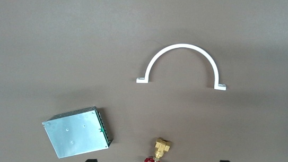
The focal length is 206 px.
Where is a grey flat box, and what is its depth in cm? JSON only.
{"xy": [78, 131], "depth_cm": 47.2}
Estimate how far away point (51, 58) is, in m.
0.462
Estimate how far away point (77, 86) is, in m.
0.480
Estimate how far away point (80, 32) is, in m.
0.446
